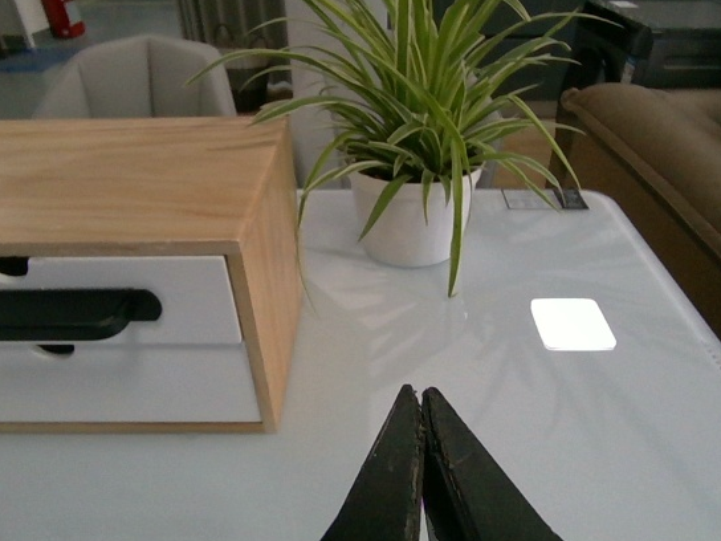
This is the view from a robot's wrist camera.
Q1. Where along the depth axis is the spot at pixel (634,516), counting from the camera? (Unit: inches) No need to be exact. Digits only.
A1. 16

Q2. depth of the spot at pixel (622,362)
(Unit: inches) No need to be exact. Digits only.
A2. 22

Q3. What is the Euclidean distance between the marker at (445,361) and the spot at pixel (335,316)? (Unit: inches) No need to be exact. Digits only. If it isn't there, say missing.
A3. missing

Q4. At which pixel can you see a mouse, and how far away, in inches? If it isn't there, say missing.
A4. missing

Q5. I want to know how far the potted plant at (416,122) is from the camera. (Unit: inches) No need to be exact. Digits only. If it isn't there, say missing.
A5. 23

